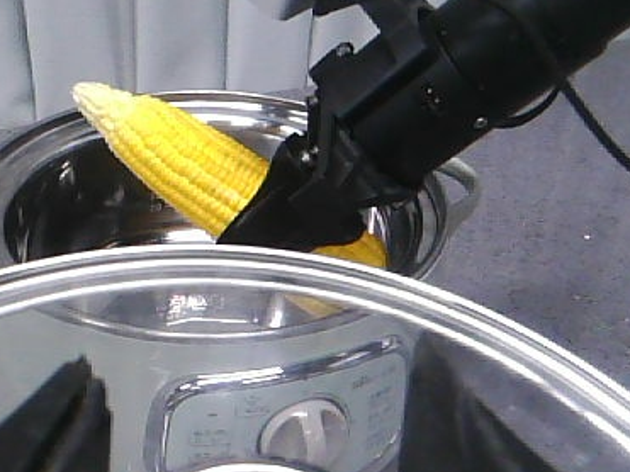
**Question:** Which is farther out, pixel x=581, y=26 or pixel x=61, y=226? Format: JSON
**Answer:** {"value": "pixel x=61, y=226"}

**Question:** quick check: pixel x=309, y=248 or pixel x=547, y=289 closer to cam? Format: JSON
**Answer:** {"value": "pixel x=309, y=248"}

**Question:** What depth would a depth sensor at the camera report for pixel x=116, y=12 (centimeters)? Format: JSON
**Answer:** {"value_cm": 74.3}

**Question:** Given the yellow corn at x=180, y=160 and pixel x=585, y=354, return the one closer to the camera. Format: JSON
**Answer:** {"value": "yellow corn at x=180, y=160"}

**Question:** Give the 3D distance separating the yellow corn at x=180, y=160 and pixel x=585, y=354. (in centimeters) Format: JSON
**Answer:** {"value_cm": 29.3}

